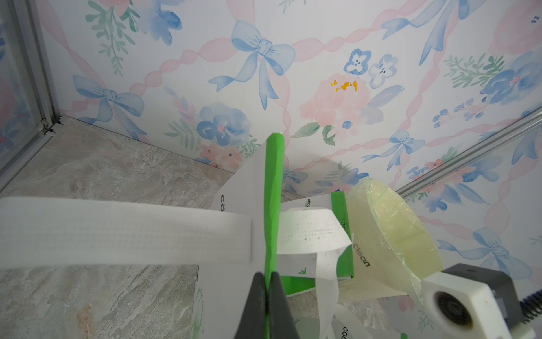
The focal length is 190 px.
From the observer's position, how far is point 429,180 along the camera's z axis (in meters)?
0.766

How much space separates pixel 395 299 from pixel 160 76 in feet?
3.533

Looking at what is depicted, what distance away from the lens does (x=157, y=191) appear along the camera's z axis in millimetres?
494

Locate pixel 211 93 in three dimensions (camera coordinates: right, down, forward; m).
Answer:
(-0.140, -0.186, 0.478)

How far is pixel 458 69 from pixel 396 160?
12.31 inches

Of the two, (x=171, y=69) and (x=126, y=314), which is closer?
(x=126, y=314)

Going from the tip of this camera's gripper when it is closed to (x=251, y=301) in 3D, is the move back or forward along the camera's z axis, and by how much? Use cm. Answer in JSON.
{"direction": "back", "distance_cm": 2.2}

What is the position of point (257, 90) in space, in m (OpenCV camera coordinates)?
(-0.026, -0.195, 0.481)

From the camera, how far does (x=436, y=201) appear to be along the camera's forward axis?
0.744 m

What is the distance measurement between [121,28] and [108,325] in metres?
0.511

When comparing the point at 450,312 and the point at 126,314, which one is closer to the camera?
the point at 450,312

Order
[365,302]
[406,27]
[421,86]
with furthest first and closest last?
[365,302]
[421,86]
[406,27]

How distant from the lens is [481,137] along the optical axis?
65.5cm

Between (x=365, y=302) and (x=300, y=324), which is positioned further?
(x=365, y=302)

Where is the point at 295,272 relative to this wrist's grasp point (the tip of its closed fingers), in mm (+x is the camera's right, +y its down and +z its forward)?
(54, 128, 269)

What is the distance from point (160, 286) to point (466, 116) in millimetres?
941

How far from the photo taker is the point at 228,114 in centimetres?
52.3

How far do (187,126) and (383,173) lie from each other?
746mm

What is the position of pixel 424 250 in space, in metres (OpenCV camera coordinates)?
(0.427, 0.196, 0.513)

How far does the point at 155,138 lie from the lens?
0.560 meters

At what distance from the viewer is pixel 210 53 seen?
1.357ft

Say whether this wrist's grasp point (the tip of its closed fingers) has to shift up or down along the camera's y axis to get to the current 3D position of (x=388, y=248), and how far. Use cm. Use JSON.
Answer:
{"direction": "down", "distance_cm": 9.1}

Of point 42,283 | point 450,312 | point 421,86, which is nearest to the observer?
point 450,312

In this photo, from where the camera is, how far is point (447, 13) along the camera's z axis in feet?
1.299

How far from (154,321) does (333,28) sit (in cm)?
65.2

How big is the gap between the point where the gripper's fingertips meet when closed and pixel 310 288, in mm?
347

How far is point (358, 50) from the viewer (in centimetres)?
43.3
